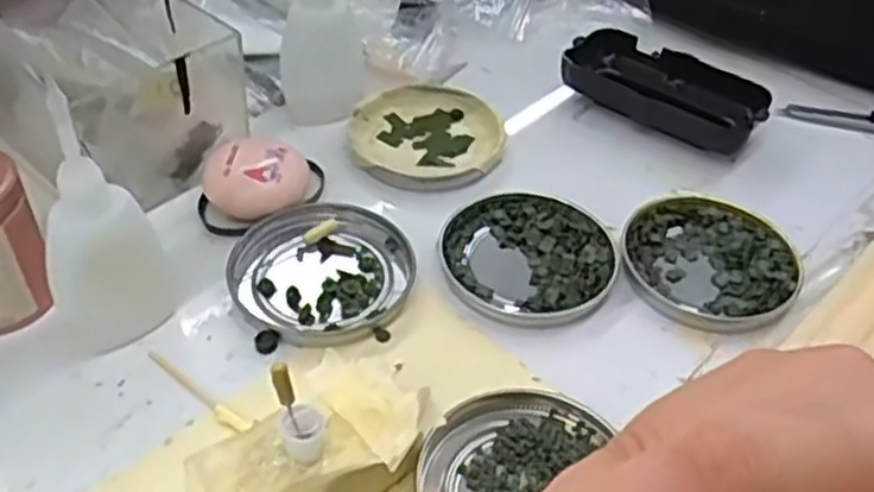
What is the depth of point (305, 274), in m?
0.378
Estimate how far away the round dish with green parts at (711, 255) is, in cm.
39.4
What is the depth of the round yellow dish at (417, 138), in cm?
45.6
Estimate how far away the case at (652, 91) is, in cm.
47.9
